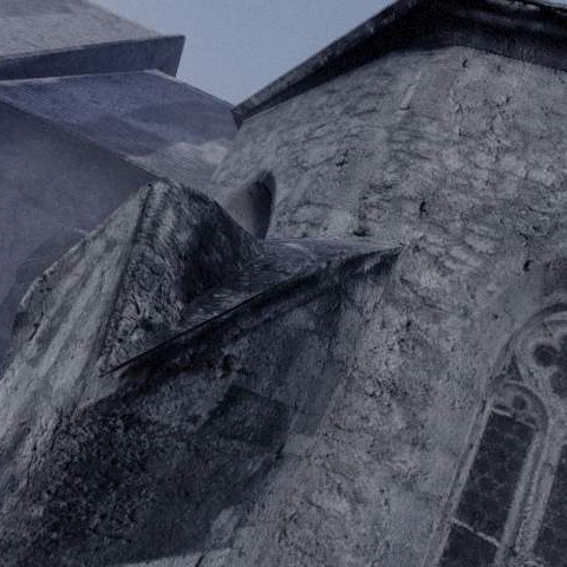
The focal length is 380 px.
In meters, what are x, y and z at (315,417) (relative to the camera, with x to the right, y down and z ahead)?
(0.16, 0.65, 1.83)

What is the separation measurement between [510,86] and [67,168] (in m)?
7.93

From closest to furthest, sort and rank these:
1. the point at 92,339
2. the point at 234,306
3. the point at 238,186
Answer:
the point at 92,339
the point at 234,306
the point at 238,186

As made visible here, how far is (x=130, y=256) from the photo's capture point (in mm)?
1106

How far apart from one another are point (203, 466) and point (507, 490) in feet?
5.37

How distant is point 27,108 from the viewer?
763 centimetres

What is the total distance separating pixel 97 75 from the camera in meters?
10.6

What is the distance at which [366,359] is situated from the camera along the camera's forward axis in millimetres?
1985

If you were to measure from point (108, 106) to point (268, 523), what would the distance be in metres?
9.97

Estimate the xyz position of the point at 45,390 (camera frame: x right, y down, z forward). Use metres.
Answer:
(-0.65, 0.29, 1.09)

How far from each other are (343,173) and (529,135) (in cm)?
116

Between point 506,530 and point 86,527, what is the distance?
77.1 inches

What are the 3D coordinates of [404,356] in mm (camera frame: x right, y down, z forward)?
(644, 382, 1959)

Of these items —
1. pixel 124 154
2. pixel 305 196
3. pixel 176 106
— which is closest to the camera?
pixel 305 196

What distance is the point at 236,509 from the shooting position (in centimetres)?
155

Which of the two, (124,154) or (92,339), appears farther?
(124,154)

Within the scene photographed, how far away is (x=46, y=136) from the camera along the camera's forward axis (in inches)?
313

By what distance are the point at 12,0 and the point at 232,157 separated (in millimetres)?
12479

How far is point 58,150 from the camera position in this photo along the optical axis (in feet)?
25.8

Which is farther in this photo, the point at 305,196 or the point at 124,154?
the point at 124,154

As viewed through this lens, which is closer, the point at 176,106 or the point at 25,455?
the point at 25,455

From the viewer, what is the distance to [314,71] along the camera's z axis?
3.49m

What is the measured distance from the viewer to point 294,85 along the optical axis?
375 cm
